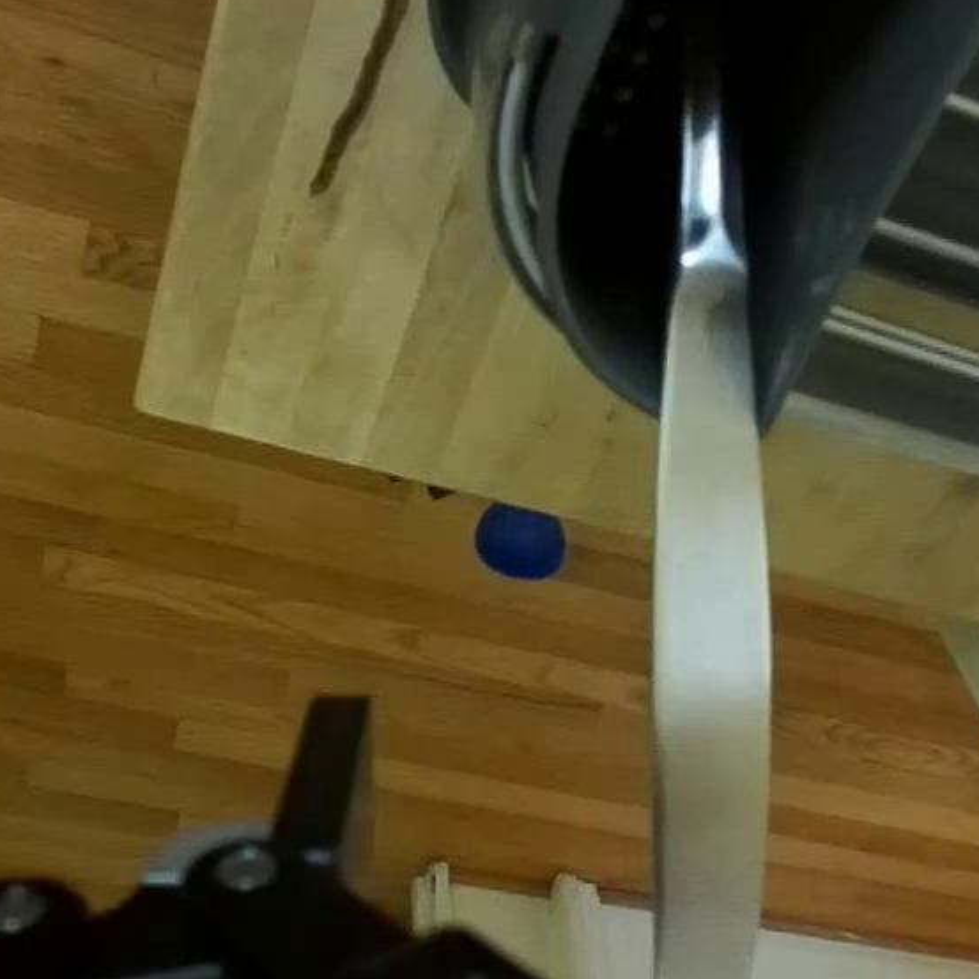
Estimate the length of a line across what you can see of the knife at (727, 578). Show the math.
True span ≈ 1.9 cm
Opposite edges: (654, 578), (769, 578)
Span in the image = 769 - 654 = 115 px
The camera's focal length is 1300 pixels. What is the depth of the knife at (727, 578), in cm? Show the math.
Distance from the camera = focal length × true span / span in the image = 1300 × 1.9 / 115 = 21.5 cm
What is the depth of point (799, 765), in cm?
179.0
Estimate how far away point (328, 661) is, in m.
1.64
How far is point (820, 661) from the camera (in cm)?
167.8
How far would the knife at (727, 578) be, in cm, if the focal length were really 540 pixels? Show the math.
Distance from the camera = focal length × true span / span in the image = 540 × 1.9 / 115 = 8.9 cm
